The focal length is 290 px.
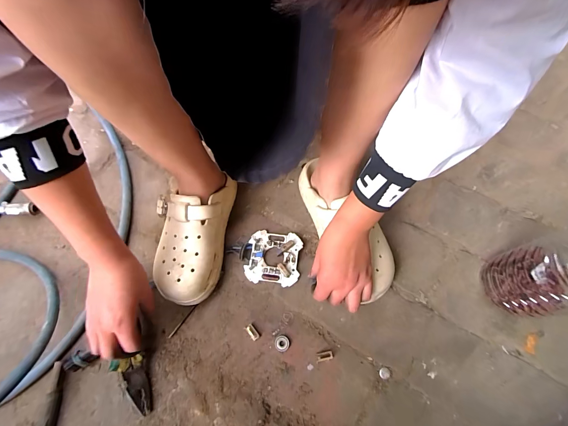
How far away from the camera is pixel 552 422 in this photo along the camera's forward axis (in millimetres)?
391

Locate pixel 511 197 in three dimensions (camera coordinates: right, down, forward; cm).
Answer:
(41.2, -2.7, 52.1)

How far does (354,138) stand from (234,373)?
1.220 ft

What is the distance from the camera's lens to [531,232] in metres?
0.488

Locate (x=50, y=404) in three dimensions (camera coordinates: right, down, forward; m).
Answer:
(-0.327, 0.268, 0.406)

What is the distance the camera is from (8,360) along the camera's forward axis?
439 millimetres

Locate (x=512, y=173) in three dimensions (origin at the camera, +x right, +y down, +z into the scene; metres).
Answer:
(0.428, -0.075, 0.539)

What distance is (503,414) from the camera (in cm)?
39.7

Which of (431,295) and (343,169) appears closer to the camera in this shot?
(343,169)

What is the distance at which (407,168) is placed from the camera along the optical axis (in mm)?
299

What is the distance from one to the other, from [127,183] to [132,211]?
0.056 m

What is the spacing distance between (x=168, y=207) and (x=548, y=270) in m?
0.500

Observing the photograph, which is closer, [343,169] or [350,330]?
[343,169]

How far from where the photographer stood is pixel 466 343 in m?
0.432

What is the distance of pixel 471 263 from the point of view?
476 millimetres

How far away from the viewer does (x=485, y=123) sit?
257mm

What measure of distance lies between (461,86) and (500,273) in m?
0.303

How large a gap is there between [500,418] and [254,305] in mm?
376

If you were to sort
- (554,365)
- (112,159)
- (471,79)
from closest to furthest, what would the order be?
(471,79) < (554,365) < (112,159)

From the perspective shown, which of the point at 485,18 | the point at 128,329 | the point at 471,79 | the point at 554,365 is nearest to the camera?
the point at 485,18

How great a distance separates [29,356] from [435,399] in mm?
554

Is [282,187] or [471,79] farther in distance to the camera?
[282,187]

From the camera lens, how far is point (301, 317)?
1.498 feet
